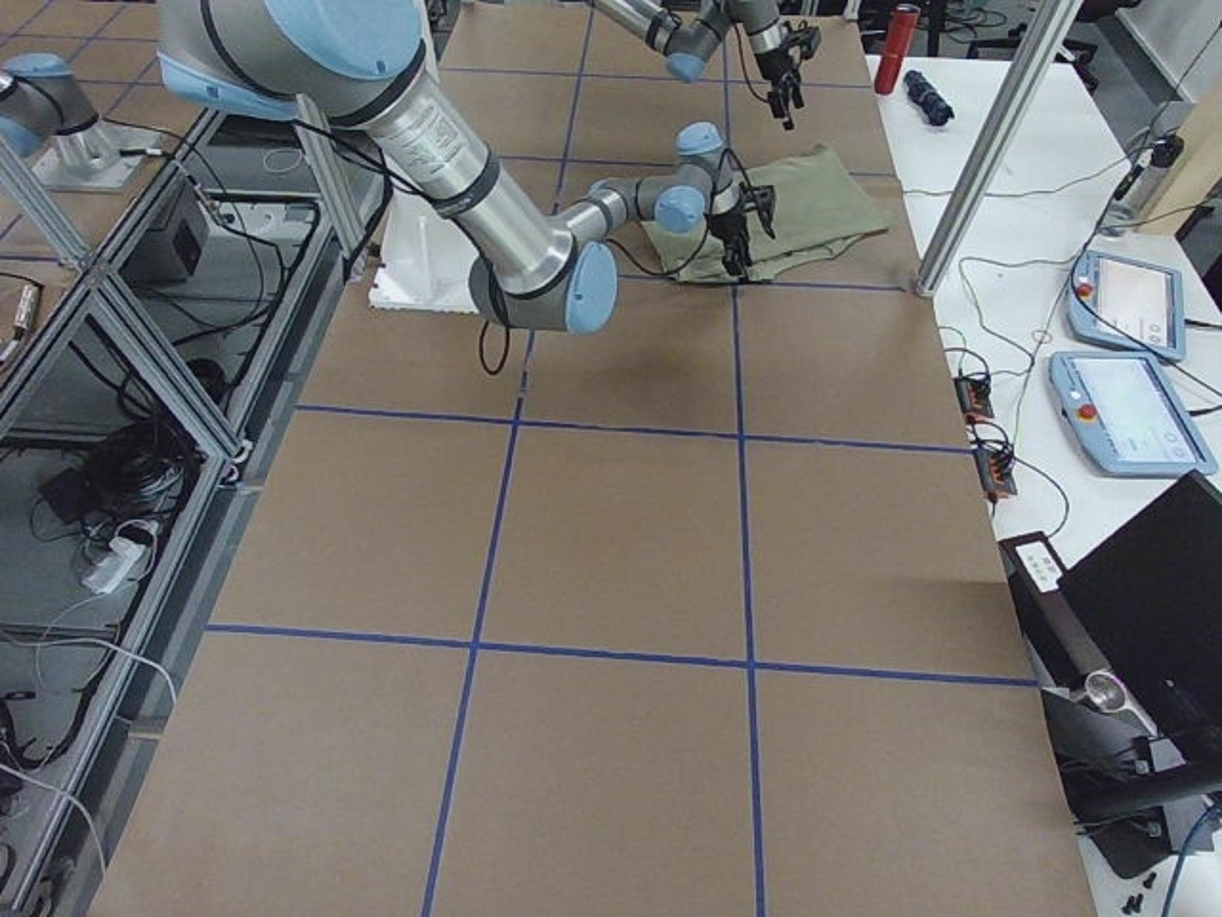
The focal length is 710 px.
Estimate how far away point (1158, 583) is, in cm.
85.6
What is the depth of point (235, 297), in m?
2.480
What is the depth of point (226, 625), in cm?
103.9
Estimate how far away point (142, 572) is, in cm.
186.5
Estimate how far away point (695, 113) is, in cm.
185.6
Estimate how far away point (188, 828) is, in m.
0.889
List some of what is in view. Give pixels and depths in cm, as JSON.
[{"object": "black power adapter", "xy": [1033, 564], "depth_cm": 114.2}, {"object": "folded navy umbrella", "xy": [927, 96], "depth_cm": 203.0}, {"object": "black box under frame", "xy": [172, 255], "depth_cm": 244.3}, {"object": "aluminium side frame rail", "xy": [96, 833], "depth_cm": 162.3}, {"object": "aluminium frame post", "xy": [1049, 33], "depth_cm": 102.1}, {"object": "red cardboard tube", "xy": [902, 31], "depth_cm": 195.8}]
